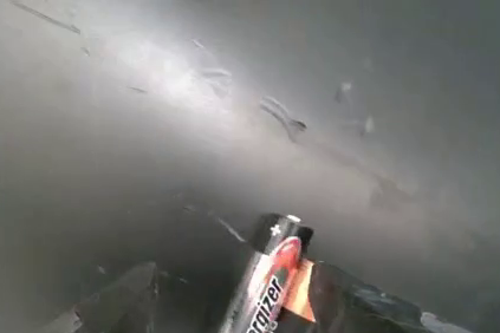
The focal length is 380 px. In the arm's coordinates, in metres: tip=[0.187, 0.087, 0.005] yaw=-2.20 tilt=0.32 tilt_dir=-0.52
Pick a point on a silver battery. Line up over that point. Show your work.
Silver battery: pixel (267, 309)
Spot straight below the gripper: (231, 269)
Error right in the picture ≈ 0.010 m
Error up in the picture ≈ -0.011 m
Picture right, in the arm's axes = (cos(yaw), sin(yaw)) = (cos(-2.20), sin(-2.20)) = (-0.589, -0.808)
Picture up, in the arm's axes = (-sin(yaw), cos(yaw)) = (0.808, -0.589)
Move = error right × picture right + error up × picture up = 0.010 × (-0.589, -0.808) + (-0.011) × (0.808, -0.589) = (-0.015, -0.002) m
Target = tip + move = (0.187, 0.087) + (-0.015, -0.002) = (0.172, 0.085) m
Distance to move = √((-0.015)² + (-0.002)²) = 0.015 m
Lined up before moving (within 0.02 m)? 0.015 < 0.02, so yes
